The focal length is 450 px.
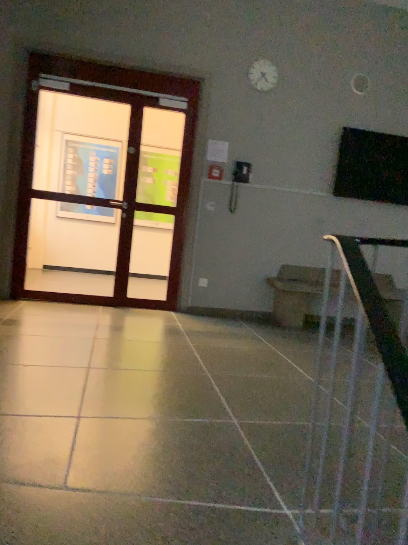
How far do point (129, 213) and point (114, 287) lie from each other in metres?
0.79

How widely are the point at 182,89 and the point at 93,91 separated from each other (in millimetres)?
886

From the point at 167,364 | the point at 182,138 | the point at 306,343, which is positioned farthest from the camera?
the point at 182,138

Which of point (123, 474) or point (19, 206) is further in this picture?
point (19, 206)

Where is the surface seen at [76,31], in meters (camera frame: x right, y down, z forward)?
(-1.22, -2.25, 4.33)

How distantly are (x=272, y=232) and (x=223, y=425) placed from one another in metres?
3.11

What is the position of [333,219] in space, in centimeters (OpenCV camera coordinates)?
(143, -52, 495)

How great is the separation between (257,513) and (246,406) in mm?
879

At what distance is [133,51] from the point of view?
4465 millimetres

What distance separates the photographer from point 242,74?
466 centimetres

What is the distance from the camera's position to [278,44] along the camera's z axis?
468cm

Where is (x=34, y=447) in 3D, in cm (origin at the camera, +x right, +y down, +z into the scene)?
(-63, 67, 168)

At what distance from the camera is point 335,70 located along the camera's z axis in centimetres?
480

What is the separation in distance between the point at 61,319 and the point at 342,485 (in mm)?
2874

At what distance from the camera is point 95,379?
2.45 meters

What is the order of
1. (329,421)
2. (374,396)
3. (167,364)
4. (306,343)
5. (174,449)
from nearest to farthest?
(374,396), (329,421), (174,449), (167,364), (306,343)

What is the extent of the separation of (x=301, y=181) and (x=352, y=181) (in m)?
0.55

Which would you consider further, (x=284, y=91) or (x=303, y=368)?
(x=284, y=91)

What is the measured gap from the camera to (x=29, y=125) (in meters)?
4.38

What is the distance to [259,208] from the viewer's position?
4844 millimetres

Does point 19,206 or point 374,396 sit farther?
point 19,206

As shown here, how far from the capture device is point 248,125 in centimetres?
474

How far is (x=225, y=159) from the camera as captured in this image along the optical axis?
473cm
